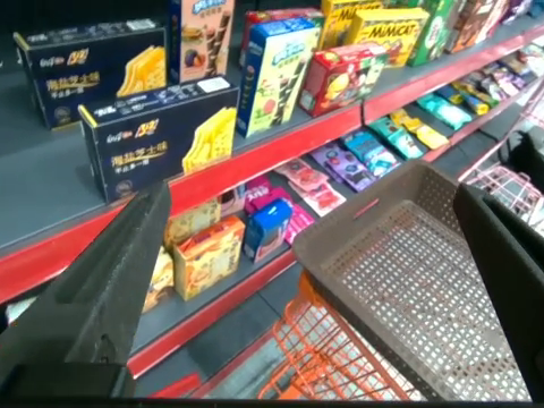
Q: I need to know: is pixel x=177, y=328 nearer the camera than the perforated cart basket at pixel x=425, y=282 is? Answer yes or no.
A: No
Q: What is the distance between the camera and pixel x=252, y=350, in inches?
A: About 47.3 in.
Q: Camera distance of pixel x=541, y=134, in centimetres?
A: Around 215.3 cm.
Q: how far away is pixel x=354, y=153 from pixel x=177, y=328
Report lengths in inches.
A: Roughly 30.7 in.
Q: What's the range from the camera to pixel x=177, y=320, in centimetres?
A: Close to 78.8 cm.
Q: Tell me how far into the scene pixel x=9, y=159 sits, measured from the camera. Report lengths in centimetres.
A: Somewhere near 44.2 cm.
